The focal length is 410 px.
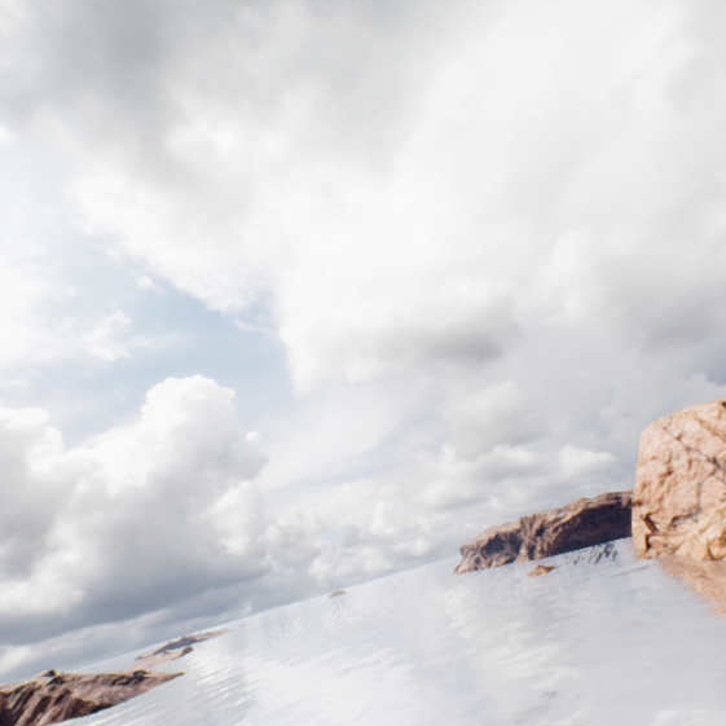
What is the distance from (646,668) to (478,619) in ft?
146

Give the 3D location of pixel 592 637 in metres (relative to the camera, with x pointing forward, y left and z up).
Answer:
(44.16, -25.61, -30.75)

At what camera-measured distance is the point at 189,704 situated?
232 ft

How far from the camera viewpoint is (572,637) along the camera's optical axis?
151 ft

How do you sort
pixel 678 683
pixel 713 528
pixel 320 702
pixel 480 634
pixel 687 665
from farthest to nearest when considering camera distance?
pixel 713 528, pixel 480 634, pixel 320 702, pixel 687 665, pixel 678 683

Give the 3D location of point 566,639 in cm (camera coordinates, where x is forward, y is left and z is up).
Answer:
(4587, -2358, -3219)

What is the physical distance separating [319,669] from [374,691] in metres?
26.5

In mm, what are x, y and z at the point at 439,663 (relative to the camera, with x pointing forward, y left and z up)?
(51318, -9929, -38808)

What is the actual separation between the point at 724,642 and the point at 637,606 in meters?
20.0

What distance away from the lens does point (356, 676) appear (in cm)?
5703

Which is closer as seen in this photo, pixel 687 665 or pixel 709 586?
pixel 687 665

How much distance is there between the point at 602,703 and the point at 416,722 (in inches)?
625

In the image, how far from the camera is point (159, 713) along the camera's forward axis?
70.5 metres

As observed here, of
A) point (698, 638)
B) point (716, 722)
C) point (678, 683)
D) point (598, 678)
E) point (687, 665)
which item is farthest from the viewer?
point (698, 638)

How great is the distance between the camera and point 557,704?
3084 centimetres

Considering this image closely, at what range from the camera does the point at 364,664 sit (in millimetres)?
62735

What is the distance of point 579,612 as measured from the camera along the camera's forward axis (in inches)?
2209

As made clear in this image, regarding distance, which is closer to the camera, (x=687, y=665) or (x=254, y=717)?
(x=687, y=665)

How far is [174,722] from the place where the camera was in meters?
60.9

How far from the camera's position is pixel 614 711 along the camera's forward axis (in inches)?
1077

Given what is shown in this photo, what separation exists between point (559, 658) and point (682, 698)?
16.3 m

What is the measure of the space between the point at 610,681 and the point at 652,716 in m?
7.54
